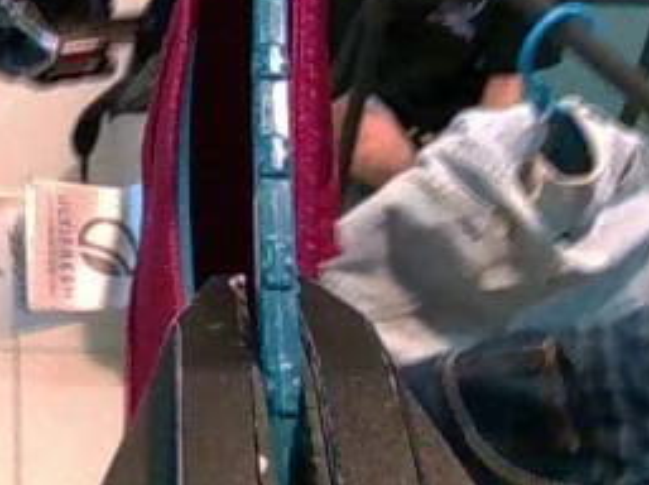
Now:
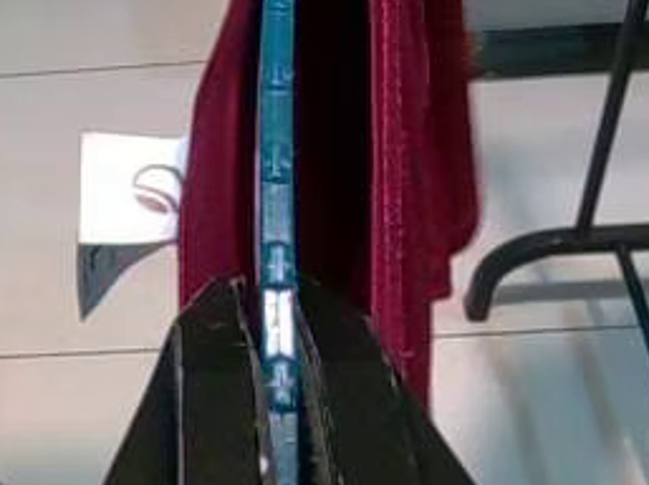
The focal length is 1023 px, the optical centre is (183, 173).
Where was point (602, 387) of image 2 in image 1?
out of view
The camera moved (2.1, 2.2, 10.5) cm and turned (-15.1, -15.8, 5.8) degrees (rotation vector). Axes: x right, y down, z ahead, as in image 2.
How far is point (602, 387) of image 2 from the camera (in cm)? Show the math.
In image 1: out of view, so can't triangulate
Estimated depth ~ 103.6 cm
